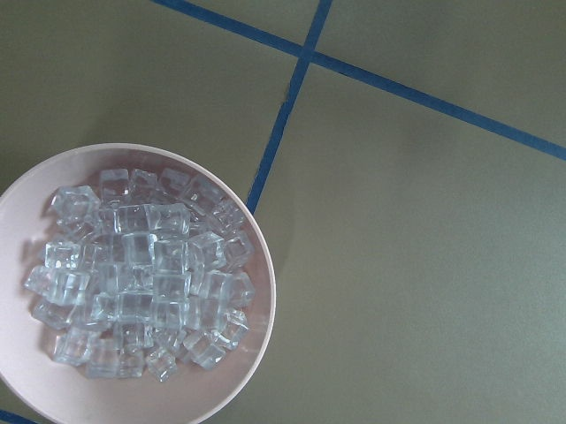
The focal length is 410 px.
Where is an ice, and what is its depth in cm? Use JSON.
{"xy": [115, 181], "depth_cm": 30.8}
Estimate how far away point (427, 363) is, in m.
0.381
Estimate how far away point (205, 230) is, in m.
0.310
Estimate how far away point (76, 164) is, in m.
0.278
